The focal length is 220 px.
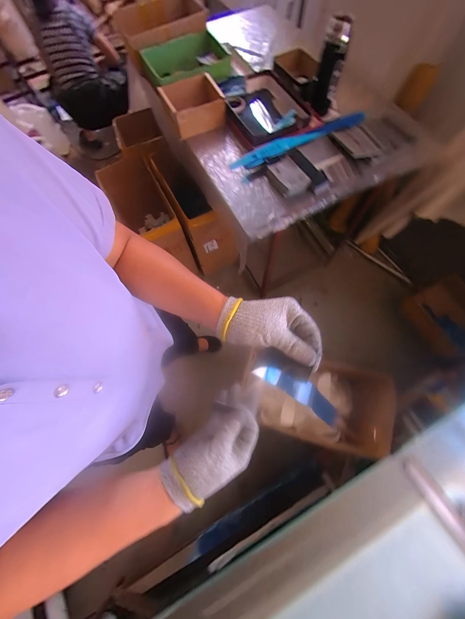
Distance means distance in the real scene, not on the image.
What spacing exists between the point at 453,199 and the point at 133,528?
4.600 feet

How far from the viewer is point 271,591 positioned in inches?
15.73

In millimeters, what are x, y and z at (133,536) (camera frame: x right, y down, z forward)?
(-111, 254, 245)

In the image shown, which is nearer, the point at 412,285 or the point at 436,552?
the point at 436,552

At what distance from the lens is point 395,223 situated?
3.634ft

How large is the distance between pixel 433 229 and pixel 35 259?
5.580ft

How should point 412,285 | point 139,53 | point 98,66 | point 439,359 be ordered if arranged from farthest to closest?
point 98,66, point 412,285, point 439,359, point 139,53

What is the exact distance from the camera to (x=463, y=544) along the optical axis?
0.397m

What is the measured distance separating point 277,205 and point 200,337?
34.89 inches

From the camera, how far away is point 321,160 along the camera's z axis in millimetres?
783

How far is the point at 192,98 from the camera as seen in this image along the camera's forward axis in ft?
2.949

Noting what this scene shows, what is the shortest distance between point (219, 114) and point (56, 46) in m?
2.070

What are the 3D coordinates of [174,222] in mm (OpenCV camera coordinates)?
(-285, -427, 1080)

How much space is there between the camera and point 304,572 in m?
0.401

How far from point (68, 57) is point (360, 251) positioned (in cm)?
268.0

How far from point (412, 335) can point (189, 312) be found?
1586 mm

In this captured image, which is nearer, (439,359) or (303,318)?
(303,318)

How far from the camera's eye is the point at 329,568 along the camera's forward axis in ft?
1.285

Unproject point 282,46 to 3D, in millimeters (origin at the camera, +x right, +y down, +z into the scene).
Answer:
(270, -1423, 1186)

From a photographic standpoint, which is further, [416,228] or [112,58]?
[112,58]

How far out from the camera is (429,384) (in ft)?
3.753

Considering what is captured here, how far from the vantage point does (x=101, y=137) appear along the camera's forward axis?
201.5cm

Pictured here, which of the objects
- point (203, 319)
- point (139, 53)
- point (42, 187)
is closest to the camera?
point (42, 187)
